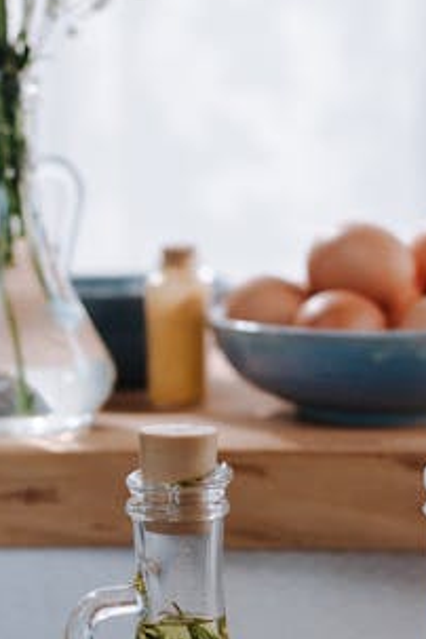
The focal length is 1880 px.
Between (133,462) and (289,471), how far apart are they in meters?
0.09

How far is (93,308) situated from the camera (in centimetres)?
138

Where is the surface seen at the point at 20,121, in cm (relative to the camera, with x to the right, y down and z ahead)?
(-12, -13, 121)

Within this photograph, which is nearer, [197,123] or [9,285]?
[9,285]

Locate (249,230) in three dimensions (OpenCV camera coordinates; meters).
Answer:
(0.05, -0.12, 2.56)

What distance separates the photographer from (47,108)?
2487mm

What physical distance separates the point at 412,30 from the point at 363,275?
133 cm

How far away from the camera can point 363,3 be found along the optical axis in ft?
8.21

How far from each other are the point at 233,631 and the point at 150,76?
148cm

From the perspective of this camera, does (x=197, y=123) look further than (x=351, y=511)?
Yes

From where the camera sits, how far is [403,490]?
111 centimetres

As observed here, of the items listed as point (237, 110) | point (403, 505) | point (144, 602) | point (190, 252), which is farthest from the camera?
point (237, 110)

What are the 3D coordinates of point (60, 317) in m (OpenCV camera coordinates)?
(-0.10, 0.00, 1.22)

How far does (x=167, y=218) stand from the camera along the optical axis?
255 centimetres

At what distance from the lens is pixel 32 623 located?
116cm

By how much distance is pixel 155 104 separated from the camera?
252 cm

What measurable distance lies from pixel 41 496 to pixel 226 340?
0.55 ft

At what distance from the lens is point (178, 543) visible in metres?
0.76

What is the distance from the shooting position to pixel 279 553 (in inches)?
44.9

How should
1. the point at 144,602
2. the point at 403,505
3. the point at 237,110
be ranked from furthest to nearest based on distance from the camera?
1. the point at 237,110
2. the point at 403,505
3. the point at 144,602

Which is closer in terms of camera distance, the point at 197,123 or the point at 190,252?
the point at 190,252

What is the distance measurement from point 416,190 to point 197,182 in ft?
0.98

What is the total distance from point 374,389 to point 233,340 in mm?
103
